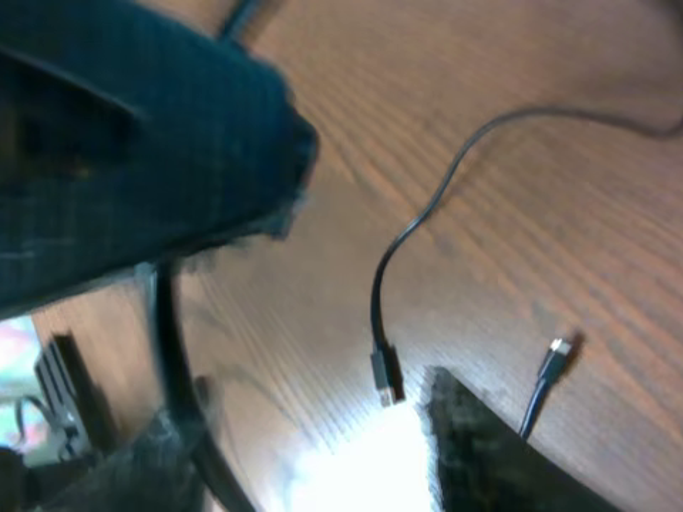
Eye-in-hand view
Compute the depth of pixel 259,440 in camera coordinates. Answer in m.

Approx. 0.394m.

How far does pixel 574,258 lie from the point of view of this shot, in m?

Approx. 0.294m.

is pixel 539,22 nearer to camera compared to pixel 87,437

Yes.

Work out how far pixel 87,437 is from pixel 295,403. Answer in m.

Approx. 0.278m.

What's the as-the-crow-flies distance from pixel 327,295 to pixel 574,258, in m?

Approx. 0.182m.

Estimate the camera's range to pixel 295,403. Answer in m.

Approx. 0.381m.

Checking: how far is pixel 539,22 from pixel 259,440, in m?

Approx. 0.391m.

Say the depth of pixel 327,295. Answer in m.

Approx. 0.384m.

